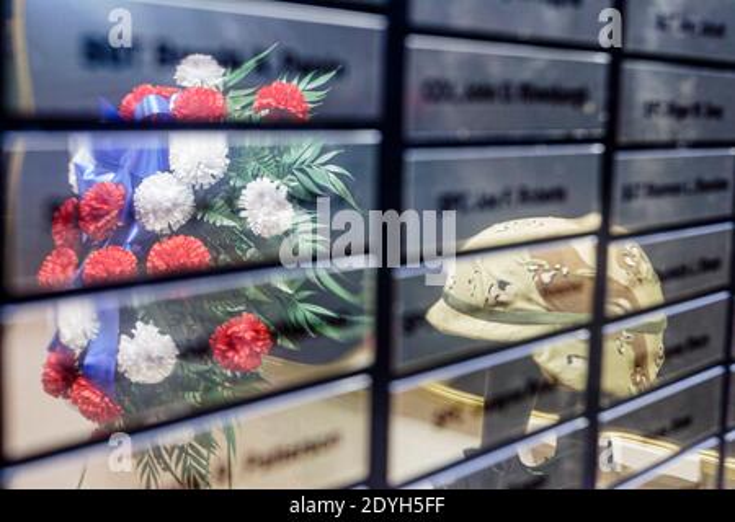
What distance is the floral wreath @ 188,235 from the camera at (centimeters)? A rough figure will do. approximately 173 cm
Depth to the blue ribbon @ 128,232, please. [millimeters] approximately 1687 mm
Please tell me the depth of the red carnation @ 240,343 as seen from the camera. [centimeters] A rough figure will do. approximately 180 cm
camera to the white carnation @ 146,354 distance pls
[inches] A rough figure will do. approximately 68 in
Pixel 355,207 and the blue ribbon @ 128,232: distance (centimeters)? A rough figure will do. approximately 36 cm
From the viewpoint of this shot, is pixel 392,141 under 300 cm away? yes
